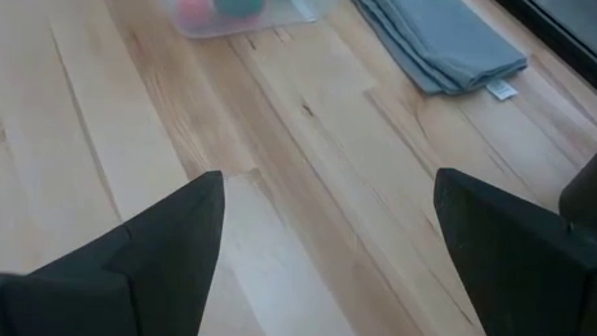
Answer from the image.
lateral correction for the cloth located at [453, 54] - Right
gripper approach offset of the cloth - 27.5 centimeters
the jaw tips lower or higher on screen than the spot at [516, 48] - Lower
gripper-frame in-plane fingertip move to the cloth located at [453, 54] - Right by 13.5 centimeters; down by 2.6 centimeters
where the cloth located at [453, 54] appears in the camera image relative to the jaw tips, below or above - Above
